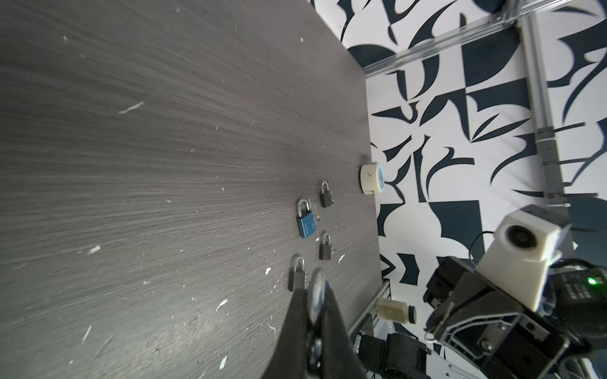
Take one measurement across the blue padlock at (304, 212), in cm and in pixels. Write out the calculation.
Physical size ≈ 6.4 cm
Edge pixels: (301, 199), (309, 235)
Apparent size = √((309 − 301)² + (235 − 199)²) = 37 px
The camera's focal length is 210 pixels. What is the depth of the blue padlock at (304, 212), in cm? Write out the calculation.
Distance from the camera = focal length × physical size / apparent size = 210 × 6.4 / 37 = 36.3 cm
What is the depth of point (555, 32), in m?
0.551
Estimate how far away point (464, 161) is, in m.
0.656
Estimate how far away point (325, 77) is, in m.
0.521
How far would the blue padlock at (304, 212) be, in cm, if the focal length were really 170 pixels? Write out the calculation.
Distance from the camera = focal length × physical size / apparent size = 170 × 6.4 / 37 = 29.4 cm
